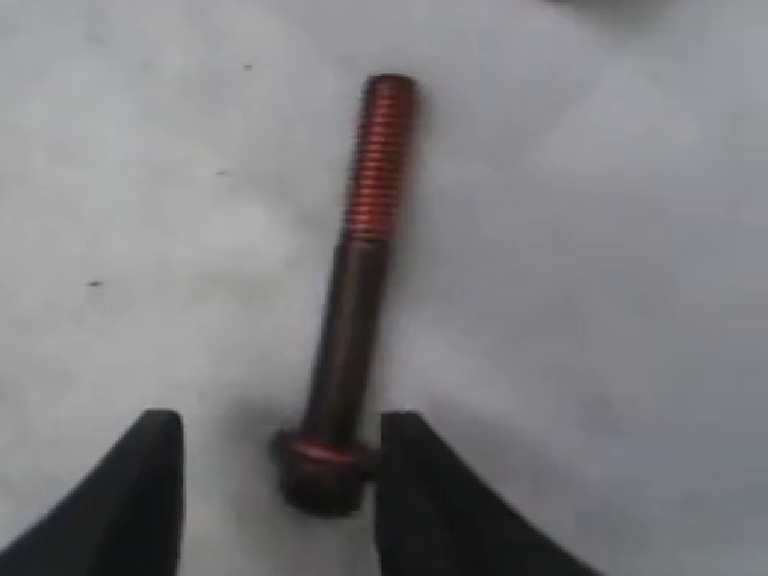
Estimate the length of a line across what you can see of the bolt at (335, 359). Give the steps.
Actual size ~ 7.6 cm
Edge pixels: (317, 513), (368, 80)
Size in the image = sqrt((368 - 317)**2 + (513 - 80)**2) = 436 px
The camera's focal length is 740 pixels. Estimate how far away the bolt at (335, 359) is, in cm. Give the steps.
Depth = focal length * actual size / size in the image = 740 * 7.6 / 436 = 12.9 cm
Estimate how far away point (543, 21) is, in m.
0.127
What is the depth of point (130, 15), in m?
0.132
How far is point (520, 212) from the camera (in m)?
0.130
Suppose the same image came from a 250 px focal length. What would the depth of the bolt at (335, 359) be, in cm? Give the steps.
Depth = focal length * actual size / size in the image = 250 * 7.6 / 436 = 4.4 cm
